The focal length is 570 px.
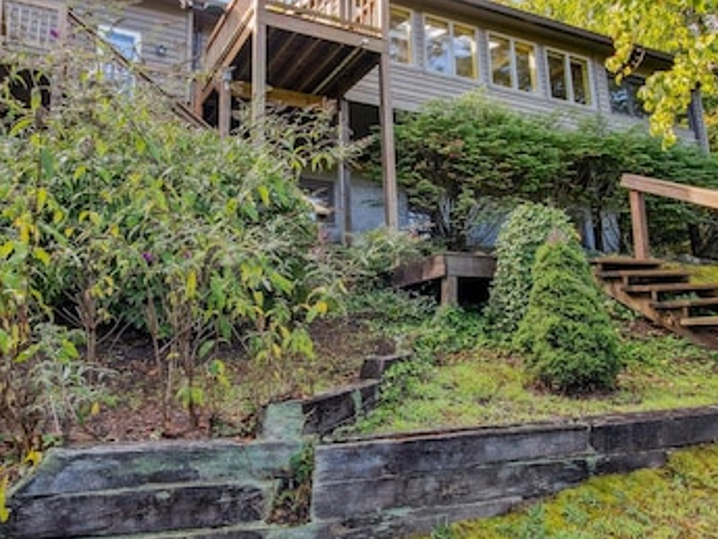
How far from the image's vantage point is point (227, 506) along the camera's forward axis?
85.9 inches

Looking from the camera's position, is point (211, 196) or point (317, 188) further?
point (317, 188)

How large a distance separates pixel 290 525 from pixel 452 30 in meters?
11.8

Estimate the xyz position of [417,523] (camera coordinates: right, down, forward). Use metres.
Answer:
(0.23, 1.05, 2.49)

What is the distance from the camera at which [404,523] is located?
2.46m

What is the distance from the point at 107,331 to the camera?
4.44 m

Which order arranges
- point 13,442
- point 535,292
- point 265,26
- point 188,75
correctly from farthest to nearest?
1. point 265,26
2. point 535,292
3. point 188,75
4. point 13,442

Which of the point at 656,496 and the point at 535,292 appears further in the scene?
the point at 535,292

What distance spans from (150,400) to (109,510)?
139cm

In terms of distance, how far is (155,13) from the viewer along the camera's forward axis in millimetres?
10212

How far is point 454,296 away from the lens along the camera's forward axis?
6415 millimetres

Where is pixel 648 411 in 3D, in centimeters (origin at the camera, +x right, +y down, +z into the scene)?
(163, 79, 348)

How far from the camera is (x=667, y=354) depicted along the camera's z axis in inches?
223

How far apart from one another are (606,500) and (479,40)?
1139 centimetres

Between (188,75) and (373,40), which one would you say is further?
(373,40)

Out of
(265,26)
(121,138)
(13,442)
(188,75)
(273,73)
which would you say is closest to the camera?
(13,442)

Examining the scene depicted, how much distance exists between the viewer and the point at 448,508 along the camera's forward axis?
8.42 ft

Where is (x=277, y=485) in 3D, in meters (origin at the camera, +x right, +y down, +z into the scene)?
(-0.34, 0.86, 2.33)

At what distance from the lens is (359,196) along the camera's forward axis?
448 inches

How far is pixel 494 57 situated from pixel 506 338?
8980 mm

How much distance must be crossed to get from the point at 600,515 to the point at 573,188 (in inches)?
380

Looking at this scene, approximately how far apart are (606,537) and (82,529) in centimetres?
205

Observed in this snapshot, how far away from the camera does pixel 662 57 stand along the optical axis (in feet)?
47.9
